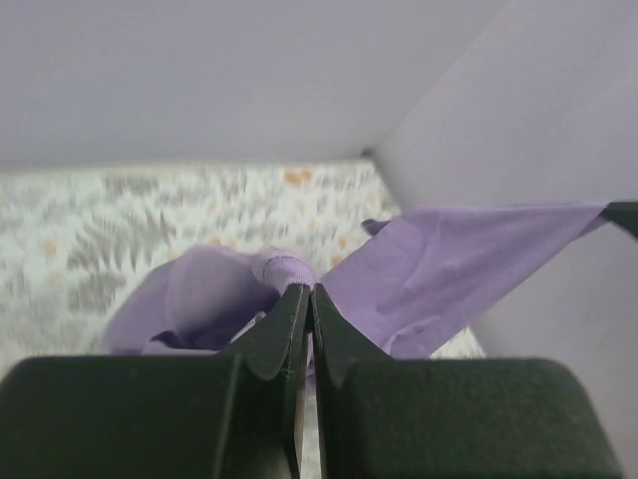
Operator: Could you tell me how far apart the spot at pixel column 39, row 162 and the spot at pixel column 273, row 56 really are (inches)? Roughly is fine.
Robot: About 14in.
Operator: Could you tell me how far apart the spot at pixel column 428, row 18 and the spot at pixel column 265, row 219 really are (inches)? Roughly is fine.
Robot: About 17in.
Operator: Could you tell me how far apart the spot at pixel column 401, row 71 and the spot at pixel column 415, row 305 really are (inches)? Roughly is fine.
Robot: About 21in.
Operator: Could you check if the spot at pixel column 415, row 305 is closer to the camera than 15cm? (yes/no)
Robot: No.
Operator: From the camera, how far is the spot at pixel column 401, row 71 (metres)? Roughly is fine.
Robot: About 0.73m.
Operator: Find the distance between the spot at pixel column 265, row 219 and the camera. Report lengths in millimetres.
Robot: About 702mm.
